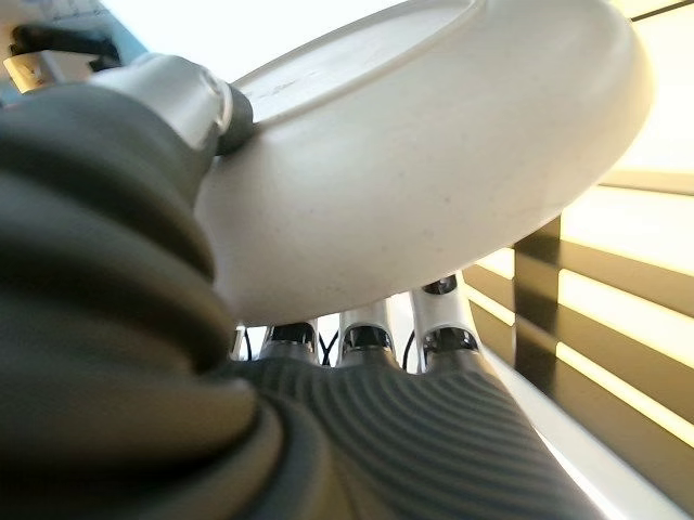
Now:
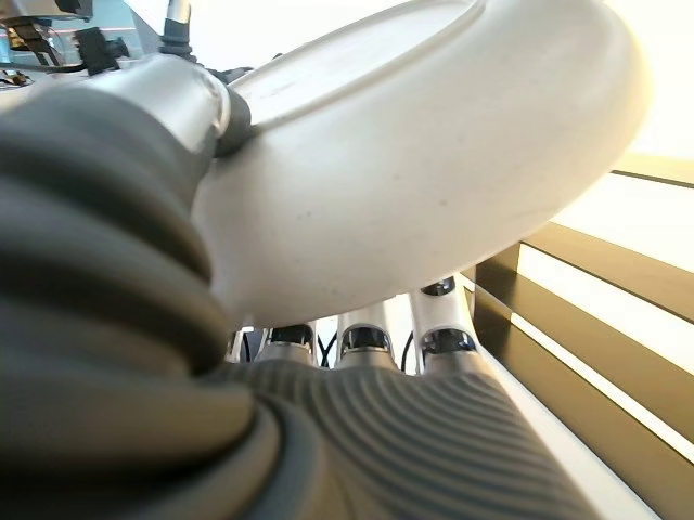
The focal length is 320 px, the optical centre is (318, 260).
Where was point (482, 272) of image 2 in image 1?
[521, 300]
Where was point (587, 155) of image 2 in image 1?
moved
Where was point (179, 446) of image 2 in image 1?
on the gripper
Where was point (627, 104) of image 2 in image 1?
moved
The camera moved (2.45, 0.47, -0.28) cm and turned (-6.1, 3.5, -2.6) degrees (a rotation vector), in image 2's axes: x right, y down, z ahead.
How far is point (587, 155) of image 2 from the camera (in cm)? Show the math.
Match in image 1: it moved, so can't triangulate
Depth by eye ≈ 7.5 cm
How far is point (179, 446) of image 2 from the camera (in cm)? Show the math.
Match in image 1: it moves with the camera, so can't triangulate
Depth by eye ≈ 4.5 cm
